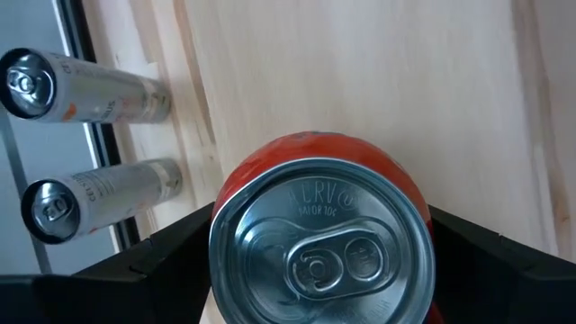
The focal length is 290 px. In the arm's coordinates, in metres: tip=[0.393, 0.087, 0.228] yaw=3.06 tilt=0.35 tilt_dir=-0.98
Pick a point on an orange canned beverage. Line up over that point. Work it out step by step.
Orange canned beverage: at (322, 251)
Spot straight below the gripper: (316, 215)
Offset right in the picture: about 0.007 m
Offset up in the picture: about 0.000 m
Picture right, in the arm's axes = (cos(yaw), sin(yaw)) = (cos(3.06), sin(3.06)) = (-0.997, 0.082)
Picture up, in the arm's axes = (-sin(yaw), cos(yaw)) = (-0.082, -0.997)
Move = offset right * picture right + offset up * picture up = 0.007 * (-0.997, 0.082) + 0.000 * (-0.082, -0.997) = (-0.007, 0.001) m
New position = tip + move = (0.393, 0.087) + (-0.007, 0.001) = (0.386, 0.088) m
Length of the move = sqrt((-0.007)^2 + 0.001^2) = 0.007 m
Lined up already (within 0.02 m)? 0.007 < 0.02, so yes
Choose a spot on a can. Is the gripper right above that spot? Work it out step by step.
Can: at (58, 88)
Spot straight below the gripper: (316, 215)
Offset right in the picture: about -0.208 m
Offset up in the picture: about 0.070 m
Picture right, in the arm's axes = (cos(yaw), sin(yaw)) = (cos(3.06), sin(3.06)) = (-0.997, 0.082)
Picture up, in the arm's axes = (-sin(yaw), cos(yaw)) = (-0.082, -0.997)
Move = offset right * picture right + offset up * picture up = -0.208 * (-0.997, 0.082) + 0.070 * (-0.082, -0.997) = (0.202, -0.087) m
New position = tip + move = (0.393, 0.087) + (0.202, -0.087) = (0.595, 0.000) m
Length of the move = sqrt(0.202^2 + (-0.087)^2) = 0.220 m
Lined up (within 0.02 m)? 0.220 >= 0.02, so no
